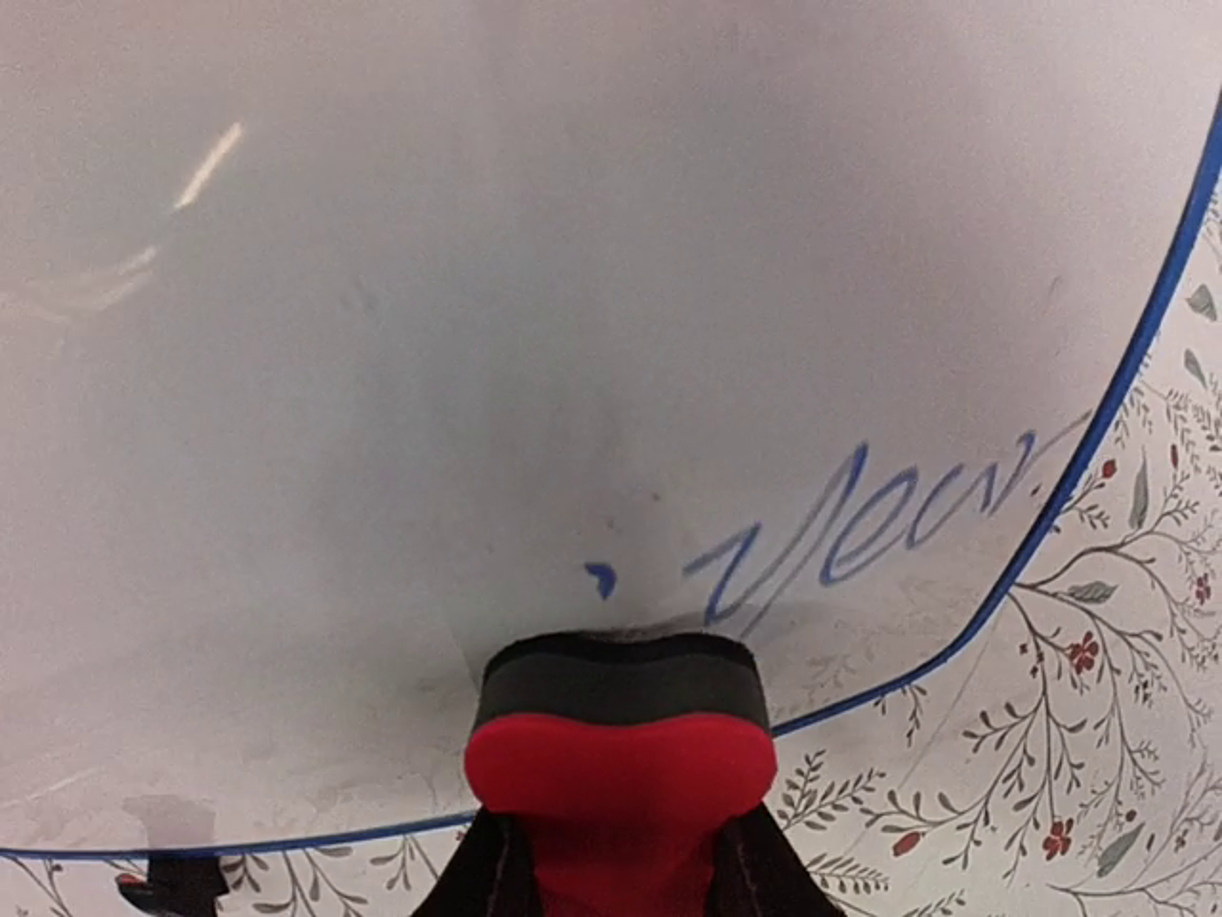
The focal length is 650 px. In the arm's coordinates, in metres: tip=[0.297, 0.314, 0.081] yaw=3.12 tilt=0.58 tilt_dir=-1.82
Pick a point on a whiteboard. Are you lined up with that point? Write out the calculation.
Whiteboard: pixel (535, 266)
Going straight down, the gripper lands at: (623, 788)
Offset right in the image ≈ -0.013 m
Offset up in the image ≈ 0.062 m
Image right, in the arm's axes = (cos(yaw), sin(yaw)) = (cos(3.12), sin(3.12)) = (-1.000, 0.022)
Image up, in the arm's axes = (-sin(yaw), cos(yaw)) = (-0.022, -1.000)
Move = offset right * image right + offset up * image up = -0.013 * (-1.000, 0.022) + 0.062 * (-0.022, -1.000) = (0.012, -0.062) m
Target = tip + move = (0.297, 0.314) + (0.012, -0.062) = (0.309, 0.252) m
Distance to move = sqrt(0.012^2 + (-0.062)^2) = 0.063 m
Lined up (within 0.02 m)? 0.063 >= 0.02, so no
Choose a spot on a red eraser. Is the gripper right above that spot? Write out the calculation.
Red eraser: pixel (621, 755)
Going straight down, the gripper lands at: (623, 788)
Offset right in the image ≈ -0.003 m
Offset up in the image ≈ 0.015 m
Image right, in the arm's axes = (cos(yaw), sin(yaw)) = (cos(3.12), sin(3.12)) = (-1.000, 0.022)
Image up, in the arm's axes = (-sin(yaw), cos(yaw)) = (-0.022, -1.000)
Move = offset right * image right + offset up * image up = -0.003 * (-1.000, 0.022) + 0.015 * (-0.022, -1.000) = (0.003, -0.015) m
Target = tip + move = (0.297, 0.314) + (0.003, -0.015) = (0.300, 0.299) m
Distance to move = sqrt(0.003^2 + (-0.015)^2) = 0.015 m
Lined up (within 0.02 m)? 0.015 < 0.02, so yes
